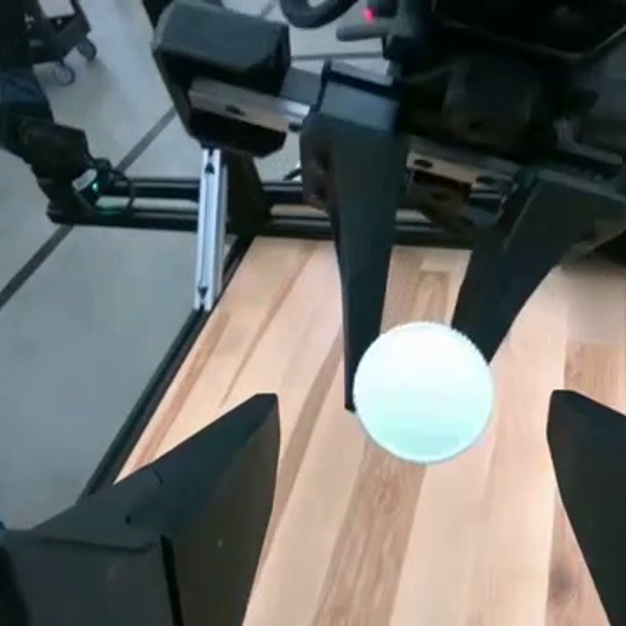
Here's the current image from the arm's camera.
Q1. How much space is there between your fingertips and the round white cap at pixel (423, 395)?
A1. 4 millimeters

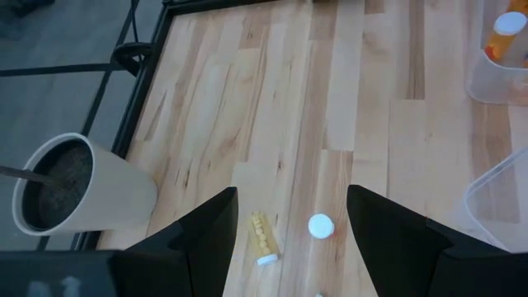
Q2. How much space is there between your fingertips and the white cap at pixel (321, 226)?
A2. 199 millimeters

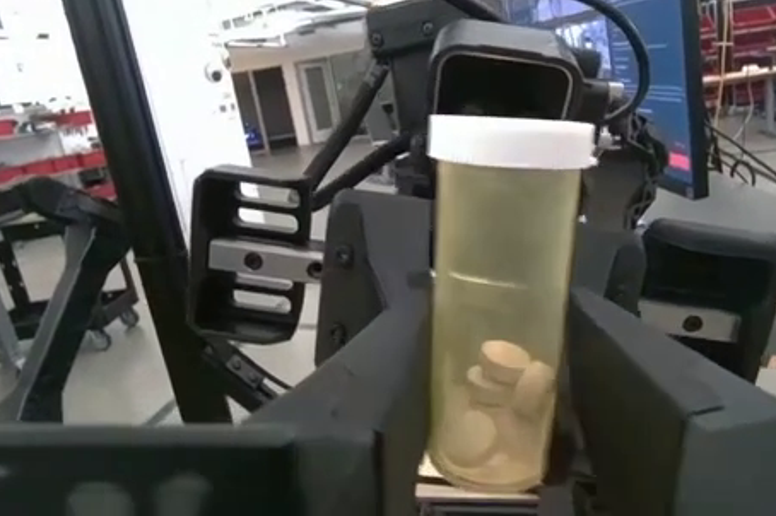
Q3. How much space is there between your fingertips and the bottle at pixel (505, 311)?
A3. 17 millimeters

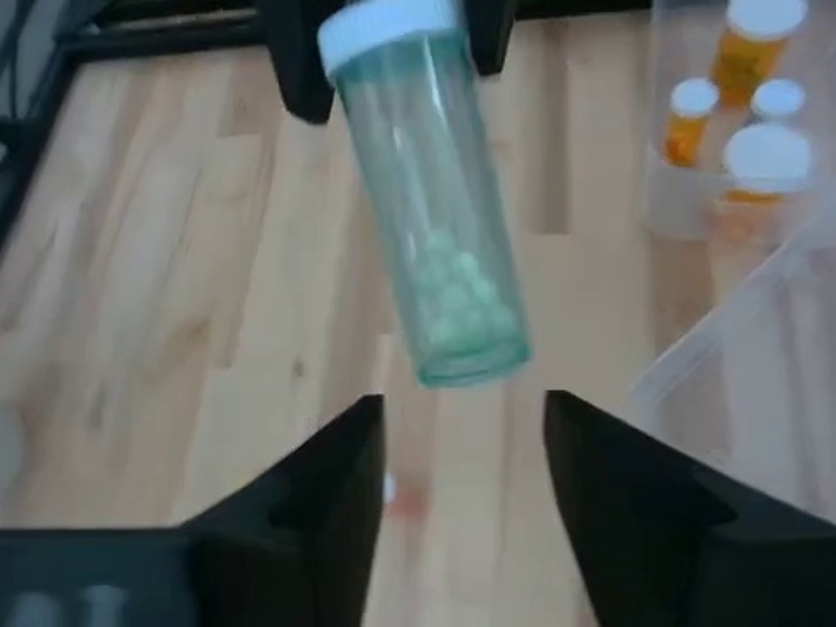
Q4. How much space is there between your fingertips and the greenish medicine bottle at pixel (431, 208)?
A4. 41 millimeters

